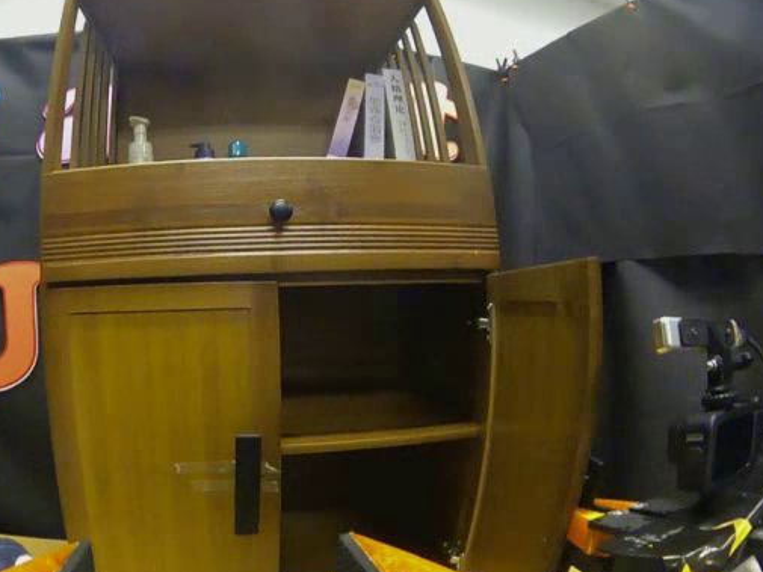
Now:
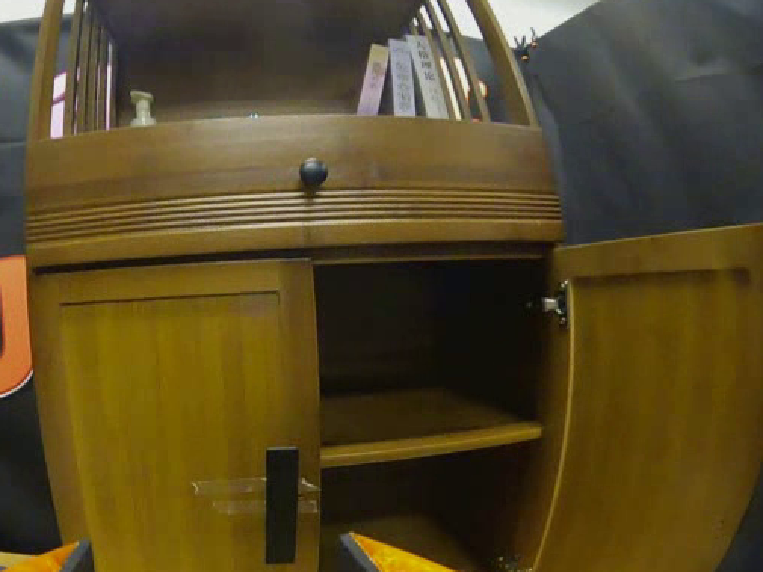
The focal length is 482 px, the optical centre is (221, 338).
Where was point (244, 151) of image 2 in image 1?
[225, 190]
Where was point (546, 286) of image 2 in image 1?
[482, 306]
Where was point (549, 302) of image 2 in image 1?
[482, 321]
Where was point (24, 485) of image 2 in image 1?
[23, 469]
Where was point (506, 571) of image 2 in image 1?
[450, 553]
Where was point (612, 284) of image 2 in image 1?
[536, 308]
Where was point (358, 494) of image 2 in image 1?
[324, 484]
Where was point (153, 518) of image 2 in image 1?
[141, 494]
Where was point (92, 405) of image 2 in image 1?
[94, 398]
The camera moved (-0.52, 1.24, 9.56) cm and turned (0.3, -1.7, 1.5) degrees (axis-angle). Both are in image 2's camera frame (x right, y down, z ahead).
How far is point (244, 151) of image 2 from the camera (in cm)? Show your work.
Same point in image 1: (225, 190)
Lens distortion: too large to triangulate
Estimated depth ≈ 40.8 cm
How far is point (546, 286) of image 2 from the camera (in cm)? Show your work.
Same point in image 1: (482, 306)
Lens distortion: too large to triangulate
Estimated depth ≈ 41.6 cm
